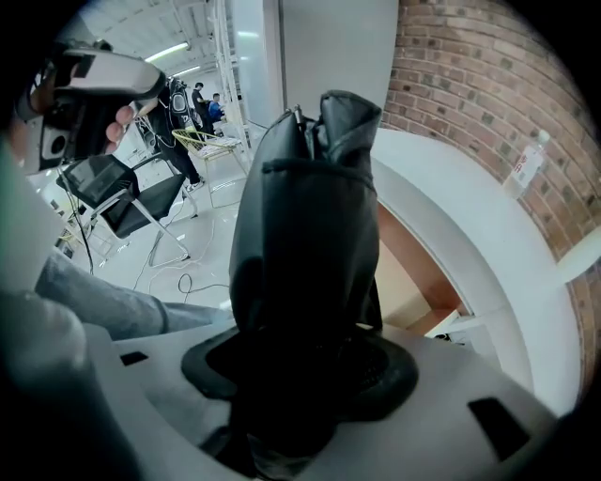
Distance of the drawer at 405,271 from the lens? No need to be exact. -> 272 millimetres
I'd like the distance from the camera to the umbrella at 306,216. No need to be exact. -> 57 millimetres
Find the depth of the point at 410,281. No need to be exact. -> 260 millimetres
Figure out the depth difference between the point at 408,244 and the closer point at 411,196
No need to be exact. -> 56 millimetres
